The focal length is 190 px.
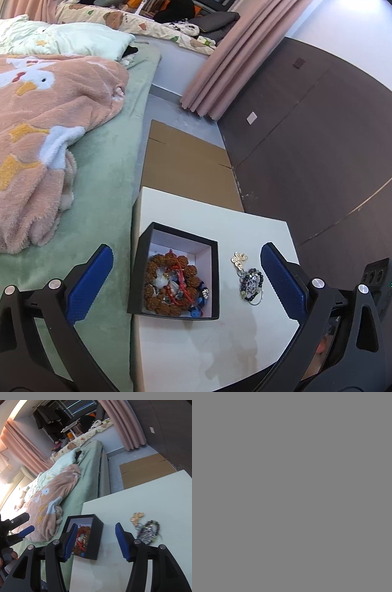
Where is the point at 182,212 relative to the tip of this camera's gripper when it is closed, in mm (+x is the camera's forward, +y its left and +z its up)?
(216, 17, 3)

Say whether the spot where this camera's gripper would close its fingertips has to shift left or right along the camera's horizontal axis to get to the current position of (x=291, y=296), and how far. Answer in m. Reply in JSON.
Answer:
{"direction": "right", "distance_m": 0.054}

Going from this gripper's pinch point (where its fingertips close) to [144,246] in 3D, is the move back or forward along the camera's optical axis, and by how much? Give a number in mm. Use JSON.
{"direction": "forward", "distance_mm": 81}

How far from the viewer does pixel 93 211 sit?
251 millimetres

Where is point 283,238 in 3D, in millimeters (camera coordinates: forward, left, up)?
(478, -251, -122)

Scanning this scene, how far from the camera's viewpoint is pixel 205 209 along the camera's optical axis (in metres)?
0.382

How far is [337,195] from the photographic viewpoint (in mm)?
674

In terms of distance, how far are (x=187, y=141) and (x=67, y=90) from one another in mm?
1116

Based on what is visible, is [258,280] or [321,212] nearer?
[258,280]

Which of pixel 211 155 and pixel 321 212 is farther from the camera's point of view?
pixel 211 155

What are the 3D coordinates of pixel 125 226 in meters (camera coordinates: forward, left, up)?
(0.273, 0.110, -0.048)

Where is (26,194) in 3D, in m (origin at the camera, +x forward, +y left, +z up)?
(0.149, 0.197, 0.001)

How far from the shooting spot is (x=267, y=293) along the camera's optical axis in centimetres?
33.8

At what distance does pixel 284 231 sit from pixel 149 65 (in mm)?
954

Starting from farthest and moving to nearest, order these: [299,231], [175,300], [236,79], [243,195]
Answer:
1. [236,79]
2. [243,195]
3. [299,231]
4. [175,300]

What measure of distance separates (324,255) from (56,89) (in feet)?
3.481

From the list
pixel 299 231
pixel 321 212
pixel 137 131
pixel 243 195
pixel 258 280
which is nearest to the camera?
pixel 258 280

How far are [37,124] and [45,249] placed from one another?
0.179 m

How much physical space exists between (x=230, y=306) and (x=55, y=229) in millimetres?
306

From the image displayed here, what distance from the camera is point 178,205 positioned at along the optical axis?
1.141 feet

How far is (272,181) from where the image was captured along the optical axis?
1060 mm

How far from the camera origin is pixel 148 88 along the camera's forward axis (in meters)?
0.607

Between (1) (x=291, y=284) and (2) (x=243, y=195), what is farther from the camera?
(2) (x=243, y=195)

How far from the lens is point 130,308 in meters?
0.189

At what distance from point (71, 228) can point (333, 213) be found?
3.047ft

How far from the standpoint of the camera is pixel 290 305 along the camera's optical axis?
0.229 feet

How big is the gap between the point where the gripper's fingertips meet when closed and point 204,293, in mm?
137
